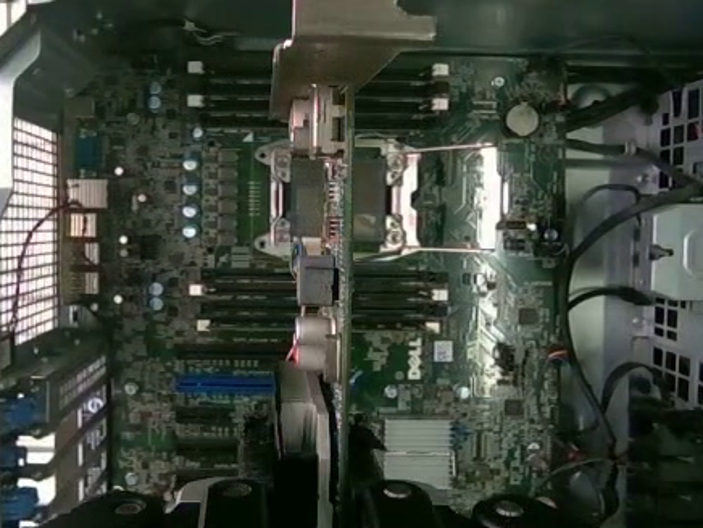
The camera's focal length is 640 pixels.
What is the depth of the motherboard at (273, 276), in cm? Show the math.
Actual size ≈ 30.0 cm
Opposite edges: (67, 268), (552, 287)
Apparent size = √((552 - 67)² + (287 - 268)²) = 485 px
Distance = focal length × actual size / apparent size = 640 × 30.0 / 485 = 39.6 cm
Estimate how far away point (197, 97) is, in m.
0.378
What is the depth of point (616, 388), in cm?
39.6
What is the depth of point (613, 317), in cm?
41.1
